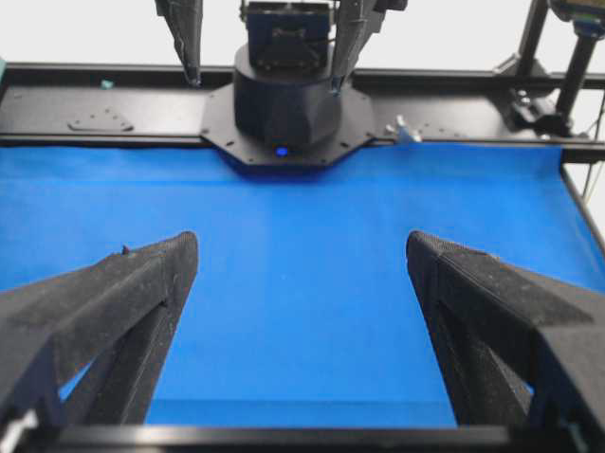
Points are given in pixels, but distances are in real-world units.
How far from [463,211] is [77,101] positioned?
49.4cm

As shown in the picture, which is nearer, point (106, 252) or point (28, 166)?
point (106, 252)

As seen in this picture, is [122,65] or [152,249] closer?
[152,249]

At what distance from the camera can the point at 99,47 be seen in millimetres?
879

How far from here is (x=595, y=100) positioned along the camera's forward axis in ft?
2.615

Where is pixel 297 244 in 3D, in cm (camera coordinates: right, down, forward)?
(-0.5, 1.7, 58.1)

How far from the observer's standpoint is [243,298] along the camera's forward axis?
1.742 ft

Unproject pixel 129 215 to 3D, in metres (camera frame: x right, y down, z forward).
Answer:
(-0.174, -0.011, 0.602)

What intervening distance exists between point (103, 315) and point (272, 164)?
1.754ft

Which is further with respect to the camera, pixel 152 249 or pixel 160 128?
pixel 160 128

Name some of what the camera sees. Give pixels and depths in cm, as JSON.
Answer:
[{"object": "black frame rail", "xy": [93, 103], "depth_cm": 75.9}]

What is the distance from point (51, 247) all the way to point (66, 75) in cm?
32.6

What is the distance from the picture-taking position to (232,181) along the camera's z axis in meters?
0.643

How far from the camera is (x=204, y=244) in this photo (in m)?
0.577

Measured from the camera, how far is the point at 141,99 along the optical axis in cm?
76.8

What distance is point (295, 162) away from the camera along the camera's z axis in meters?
0.638

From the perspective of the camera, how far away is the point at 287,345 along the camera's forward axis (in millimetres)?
496

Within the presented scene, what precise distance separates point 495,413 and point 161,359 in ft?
0.246
